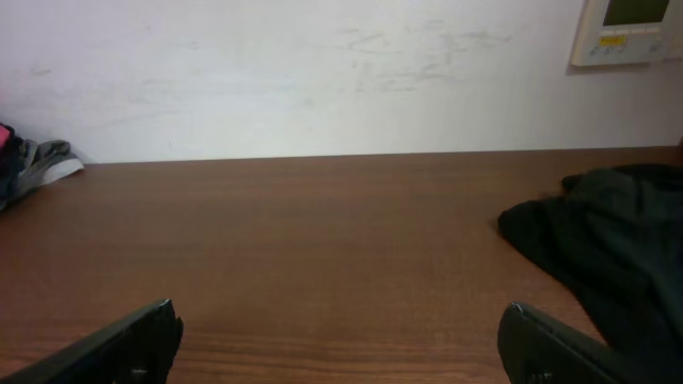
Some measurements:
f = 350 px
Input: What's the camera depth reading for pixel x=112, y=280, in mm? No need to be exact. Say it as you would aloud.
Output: Three hundred seventy-one millimetres
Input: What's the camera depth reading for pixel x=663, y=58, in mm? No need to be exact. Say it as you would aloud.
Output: Five hundred twenty-one millimetres
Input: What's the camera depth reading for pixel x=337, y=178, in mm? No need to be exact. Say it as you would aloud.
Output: Five hundred fifty-two millimetres
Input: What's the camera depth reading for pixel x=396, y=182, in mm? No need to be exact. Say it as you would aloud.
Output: Five hundred twenty-seven millimetres
